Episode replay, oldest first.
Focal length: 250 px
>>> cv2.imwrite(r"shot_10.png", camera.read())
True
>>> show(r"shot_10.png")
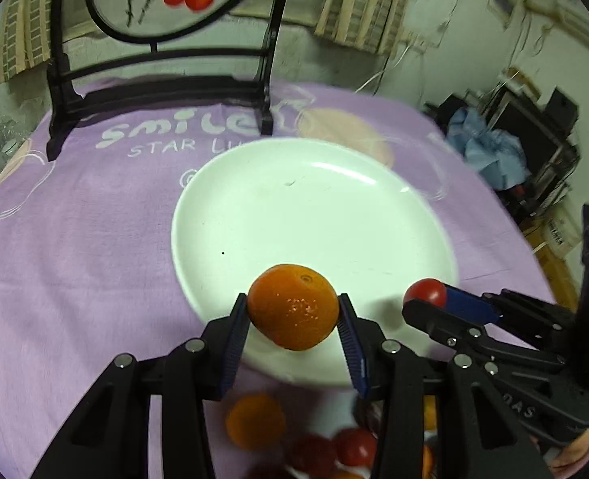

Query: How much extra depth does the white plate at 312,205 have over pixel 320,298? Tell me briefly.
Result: 0.14 m, approximately.
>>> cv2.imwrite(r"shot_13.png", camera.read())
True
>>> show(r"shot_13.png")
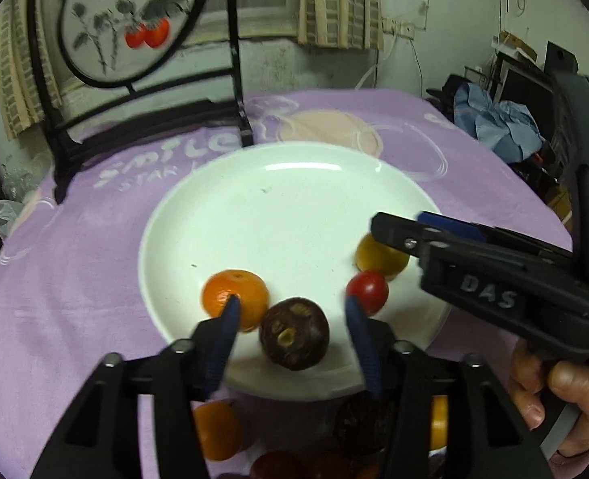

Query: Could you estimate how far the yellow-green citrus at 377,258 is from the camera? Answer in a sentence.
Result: The depth is 0.17 m.
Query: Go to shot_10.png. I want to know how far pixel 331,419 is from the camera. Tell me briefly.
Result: About 0.14 m from the camera.
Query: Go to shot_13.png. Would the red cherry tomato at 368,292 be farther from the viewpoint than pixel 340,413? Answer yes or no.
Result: Yes
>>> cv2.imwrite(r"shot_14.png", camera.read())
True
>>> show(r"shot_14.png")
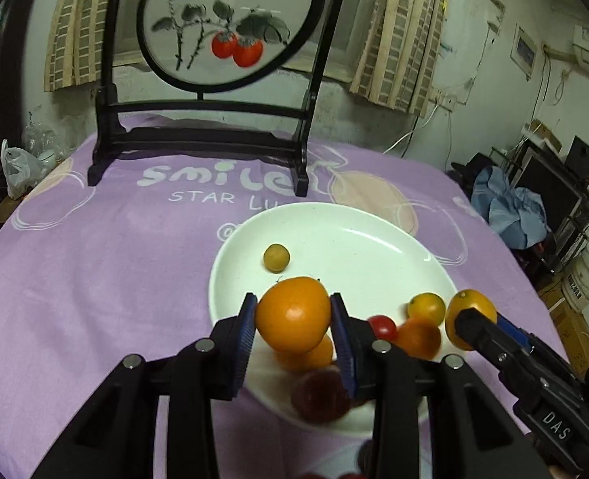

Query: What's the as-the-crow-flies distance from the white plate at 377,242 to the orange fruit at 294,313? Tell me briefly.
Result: About 0.22 m, straight-line.
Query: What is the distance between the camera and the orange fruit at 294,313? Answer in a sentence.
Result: It's about 0.10 m away.
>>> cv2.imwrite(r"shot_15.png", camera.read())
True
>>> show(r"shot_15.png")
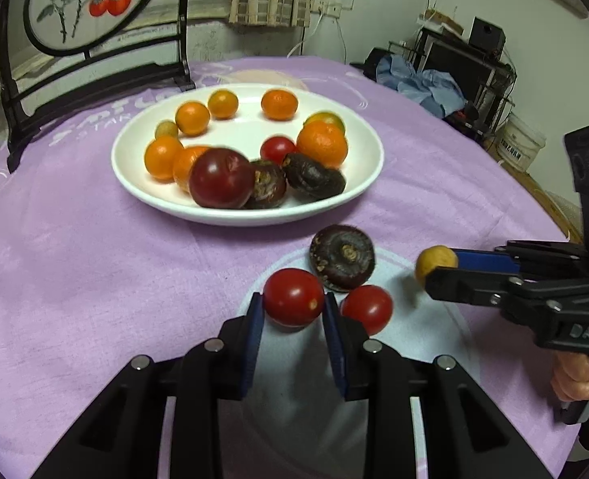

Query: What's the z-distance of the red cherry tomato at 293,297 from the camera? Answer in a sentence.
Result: It's 0.11 m away.
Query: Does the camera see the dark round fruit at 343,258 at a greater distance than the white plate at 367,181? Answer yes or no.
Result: No
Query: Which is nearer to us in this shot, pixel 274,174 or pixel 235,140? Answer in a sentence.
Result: Pixel 274,174 is closer.
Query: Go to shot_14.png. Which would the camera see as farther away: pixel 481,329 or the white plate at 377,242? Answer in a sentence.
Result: The white plate at 377,242 is further away.
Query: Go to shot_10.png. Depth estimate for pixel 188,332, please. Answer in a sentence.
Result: Its depth is about 0.16 m.
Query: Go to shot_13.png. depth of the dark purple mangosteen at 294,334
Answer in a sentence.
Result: I'd say 0.13 m.
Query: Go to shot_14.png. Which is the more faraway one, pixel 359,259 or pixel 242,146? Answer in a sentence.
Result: Pixel 242,146 sits farther back.
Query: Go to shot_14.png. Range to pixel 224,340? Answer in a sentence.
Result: It's about 0.08 m away.
